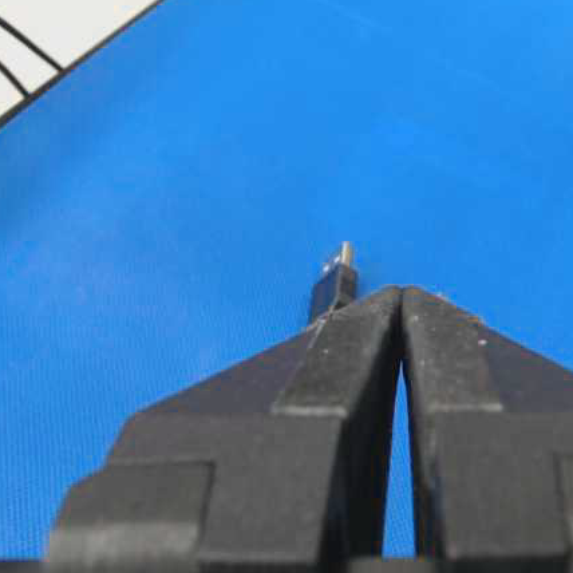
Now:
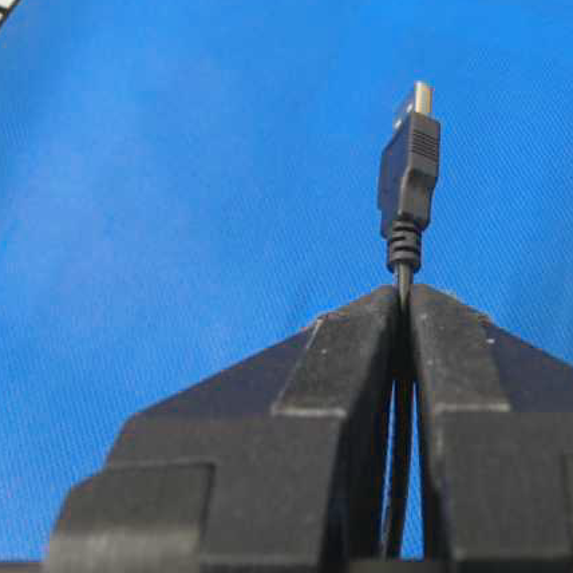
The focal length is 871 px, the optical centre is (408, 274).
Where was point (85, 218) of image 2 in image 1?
[98, 252]
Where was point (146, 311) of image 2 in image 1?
[139, 336]
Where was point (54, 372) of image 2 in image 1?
[47, 372]
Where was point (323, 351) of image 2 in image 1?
on the gripper
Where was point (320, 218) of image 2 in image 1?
[304, 290]
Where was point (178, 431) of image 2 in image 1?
on the gripper
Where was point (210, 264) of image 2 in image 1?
[203, 309]
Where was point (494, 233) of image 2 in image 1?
hidden
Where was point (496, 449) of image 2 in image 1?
on the gripper
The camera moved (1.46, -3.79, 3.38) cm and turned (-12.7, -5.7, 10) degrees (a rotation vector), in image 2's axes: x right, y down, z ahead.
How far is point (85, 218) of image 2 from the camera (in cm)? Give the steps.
In image 1: (98, 252)
Lens distortion: small
With the camera's turn undone = (98, 252) rotated by (12.7, 5.7, -10) degrees = (171, 106)
Parallax in y = 106 − 218 = -112 px
Pixels from centre = 106 − 274 = -168 px
Depth = (focal length × move down − pixels from centre × move ahead) ÷ parallax = (871 × (-3.79) − (-168) × 3.38) ÷ (-112) = (-3301.09 − (-567.84)) ÷ (-112) = -2733.25 ÷ (-112) = 24.4 cm
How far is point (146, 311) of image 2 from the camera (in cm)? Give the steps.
In image 1: (139, 336)
Lens distortion: small
With the camera's turn undone = (139, 336) rotated by (12.7, 5.7, -10) degrees = (228, 181)
Parallax in y = 181 − 311 = -130 px
Pixels from centre = 181 − 274 = -93 px
Depth = (focal length × move down − pixels from centre × move ahead) ÷ parallax = (871 × (-3.79) − (-93) × 3.38) ÷ (-130) = (-3301.09 − (-314.34)) ÷ (-130) = -2986.75 ÷ (-130) = 23.0 cm
